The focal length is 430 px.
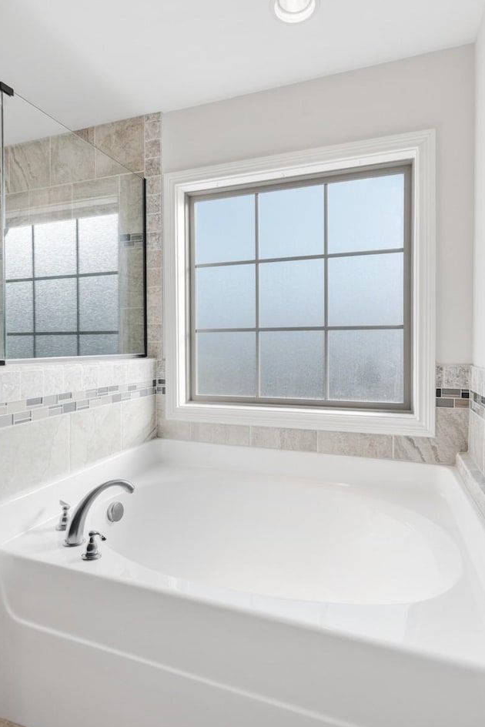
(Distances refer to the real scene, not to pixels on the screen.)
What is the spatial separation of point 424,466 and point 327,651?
1157 mm

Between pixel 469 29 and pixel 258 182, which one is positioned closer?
pixel 469 29

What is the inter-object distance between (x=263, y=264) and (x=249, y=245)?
141mm

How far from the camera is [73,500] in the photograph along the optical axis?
1.70 m

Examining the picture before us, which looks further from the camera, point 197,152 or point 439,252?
point 197,152

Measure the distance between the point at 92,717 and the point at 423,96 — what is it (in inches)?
97.8

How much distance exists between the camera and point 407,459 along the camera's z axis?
1.91 meters

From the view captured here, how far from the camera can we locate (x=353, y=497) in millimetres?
1808

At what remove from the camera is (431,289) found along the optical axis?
1.84m

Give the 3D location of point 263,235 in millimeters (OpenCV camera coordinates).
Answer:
(114, -690, 2308)

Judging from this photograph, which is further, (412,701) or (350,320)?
(350,320)

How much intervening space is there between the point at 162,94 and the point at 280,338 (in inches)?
53.4

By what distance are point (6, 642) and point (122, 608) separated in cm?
42

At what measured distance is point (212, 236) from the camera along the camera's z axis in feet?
7.95

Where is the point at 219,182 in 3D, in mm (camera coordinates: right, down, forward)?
(-124, -951, 2261)

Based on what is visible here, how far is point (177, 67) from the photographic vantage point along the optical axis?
1921 millimetres

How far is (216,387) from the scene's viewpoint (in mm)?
2398

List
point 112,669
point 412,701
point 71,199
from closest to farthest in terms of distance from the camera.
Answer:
1. point 412,701
2. point 112,669
3. point 71,199

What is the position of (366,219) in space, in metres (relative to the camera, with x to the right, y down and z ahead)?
(0.61, -0.71, 2.12)

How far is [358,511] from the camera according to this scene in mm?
1760

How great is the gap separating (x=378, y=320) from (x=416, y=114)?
907 mm

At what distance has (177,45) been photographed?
1774 millimetres

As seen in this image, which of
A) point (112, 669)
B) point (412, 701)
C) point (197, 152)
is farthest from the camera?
point (197, 152)
